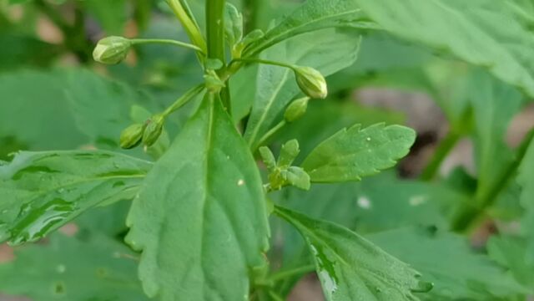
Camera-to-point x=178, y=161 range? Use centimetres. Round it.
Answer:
13
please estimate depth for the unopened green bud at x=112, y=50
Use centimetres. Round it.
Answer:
13
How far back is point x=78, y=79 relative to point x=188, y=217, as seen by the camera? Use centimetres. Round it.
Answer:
5
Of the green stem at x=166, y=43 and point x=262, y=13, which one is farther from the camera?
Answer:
point x=262, y=13
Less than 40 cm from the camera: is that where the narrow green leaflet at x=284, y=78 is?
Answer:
yes
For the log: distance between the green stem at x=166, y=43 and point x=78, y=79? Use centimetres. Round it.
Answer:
4
